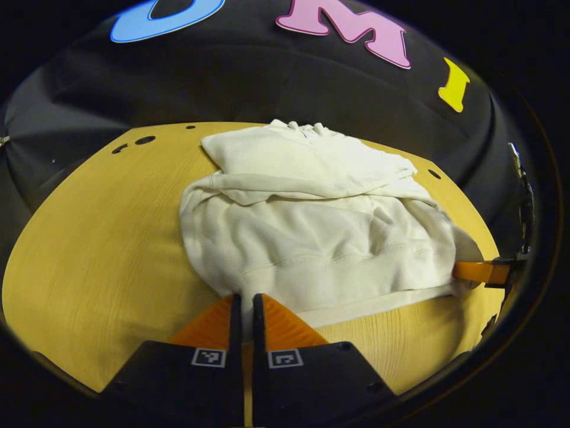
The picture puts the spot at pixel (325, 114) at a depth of 0.439 metres.
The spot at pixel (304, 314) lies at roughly 0.131 metres from the camera.
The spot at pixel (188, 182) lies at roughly 0.242 metres from the camera.
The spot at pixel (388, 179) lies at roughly 0.291 metres from the camera.
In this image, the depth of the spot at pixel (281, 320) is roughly 0.098 metres.
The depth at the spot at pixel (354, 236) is 0.195 metres.
